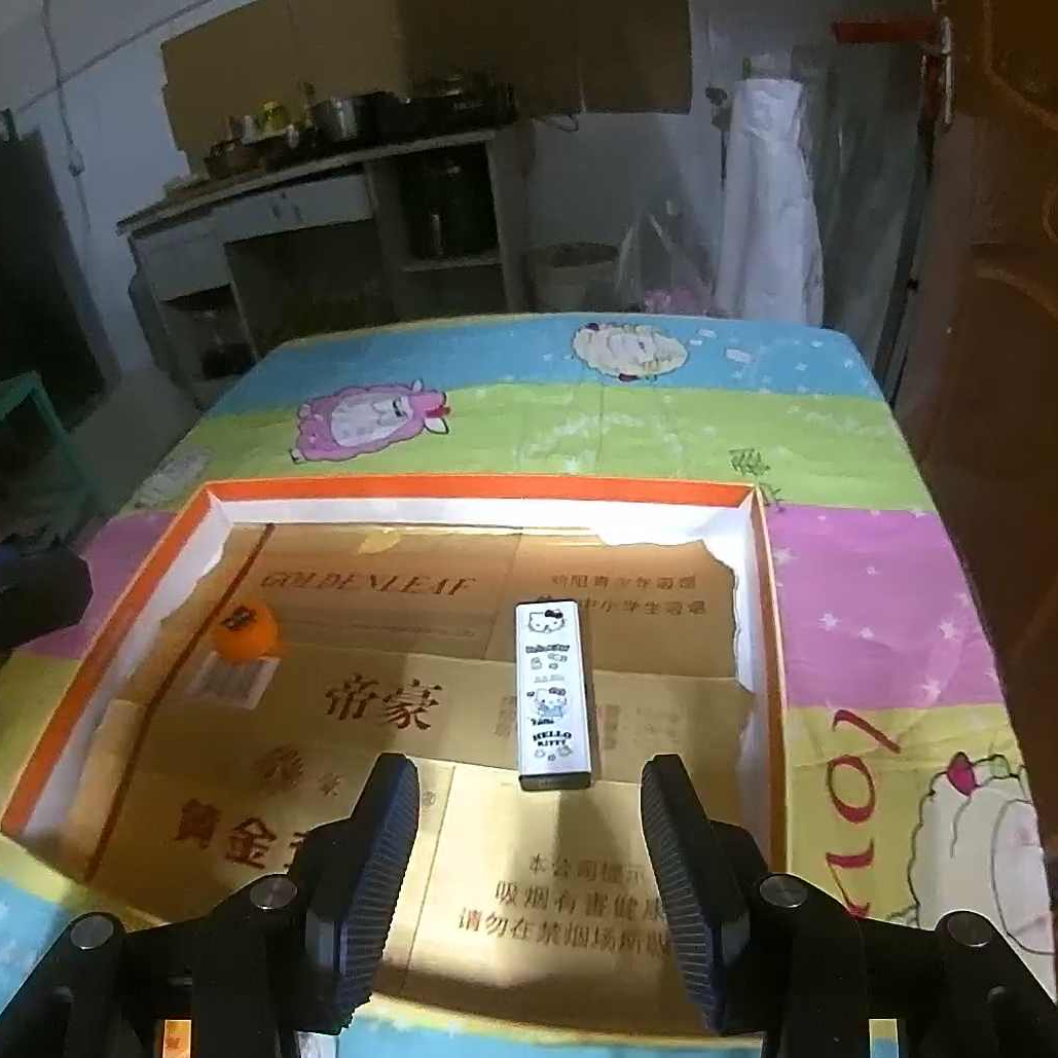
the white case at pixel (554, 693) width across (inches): 1.0
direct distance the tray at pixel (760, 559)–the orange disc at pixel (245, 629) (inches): 8.9
